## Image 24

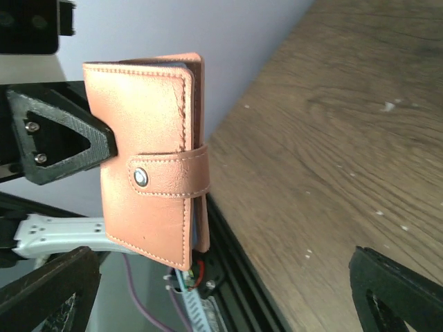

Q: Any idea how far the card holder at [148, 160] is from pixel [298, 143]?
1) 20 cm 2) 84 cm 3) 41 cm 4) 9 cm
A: 3
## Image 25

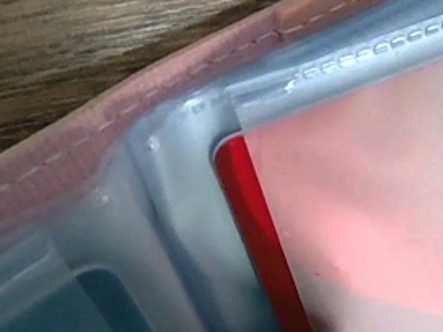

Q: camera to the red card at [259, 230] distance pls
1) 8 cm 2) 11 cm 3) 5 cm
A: 1
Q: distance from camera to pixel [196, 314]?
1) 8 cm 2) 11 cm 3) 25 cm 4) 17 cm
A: 1
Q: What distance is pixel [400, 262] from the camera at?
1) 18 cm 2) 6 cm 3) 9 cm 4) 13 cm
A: 3
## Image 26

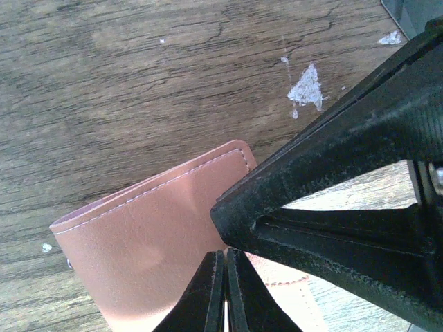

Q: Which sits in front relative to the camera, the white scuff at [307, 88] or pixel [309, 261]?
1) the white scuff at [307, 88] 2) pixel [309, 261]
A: 2
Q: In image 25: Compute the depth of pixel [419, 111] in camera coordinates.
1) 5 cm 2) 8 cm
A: 2
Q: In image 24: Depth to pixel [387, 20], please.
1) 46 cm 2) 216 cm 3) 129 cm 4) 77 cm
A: 1
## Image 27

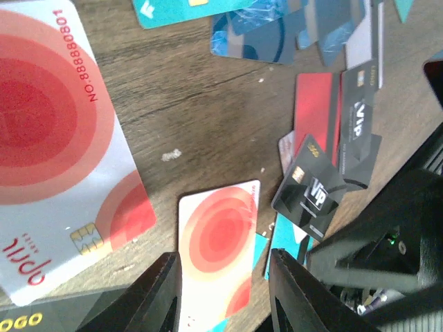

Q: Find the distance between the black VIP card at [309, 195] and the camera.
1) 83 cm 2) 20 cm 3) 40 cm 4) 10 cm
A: 2
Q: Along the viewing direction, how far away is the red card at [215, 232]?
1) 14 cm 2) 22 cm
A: 1
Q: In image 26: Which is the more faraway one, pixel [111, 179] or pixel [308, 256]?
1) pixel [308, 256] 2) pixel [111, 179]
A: 2
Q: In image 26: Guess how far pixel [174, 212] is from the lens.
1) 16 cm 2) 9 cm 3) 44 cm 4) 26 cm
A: 2
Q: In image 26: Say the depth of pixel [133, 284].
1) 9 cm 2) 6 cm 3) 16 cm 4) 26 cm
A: 1
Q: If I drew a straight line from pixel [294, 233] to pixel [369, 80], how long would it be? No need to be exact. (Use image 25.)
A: 2 cm
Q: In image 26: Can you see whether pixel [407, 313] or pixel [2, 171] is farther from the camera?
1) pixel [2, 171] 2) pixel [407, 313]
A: 1
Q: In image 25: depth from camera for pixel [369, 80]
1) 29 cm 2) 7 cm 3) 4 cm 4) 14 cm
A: 2
